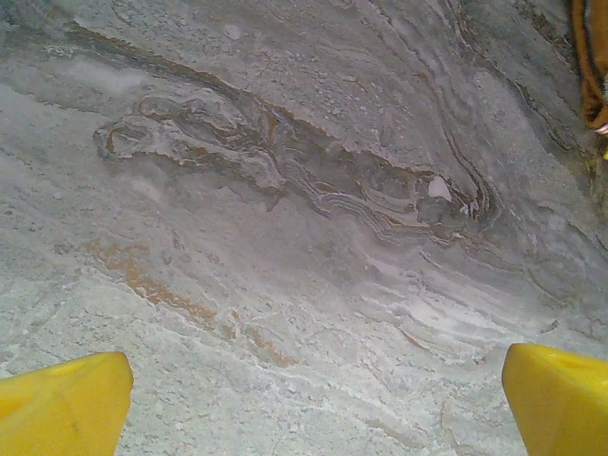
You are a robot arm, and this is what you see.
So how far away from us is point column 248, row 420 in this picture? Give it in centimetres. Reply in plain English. 19.5 cm.
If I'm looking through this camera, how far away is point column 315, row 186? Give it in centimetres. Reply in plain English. I'd say 23.6 cm.
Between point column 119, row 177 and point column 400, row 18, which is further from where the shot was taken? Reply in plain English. Point column 400, row 18 sits farther back.
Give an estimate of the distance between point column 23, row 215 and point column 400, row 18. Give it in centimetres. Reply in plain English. Estimated: 28.9 cm.
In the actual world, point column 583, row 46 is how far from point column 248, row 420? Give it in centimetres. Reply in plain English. Around 46.9 cm.
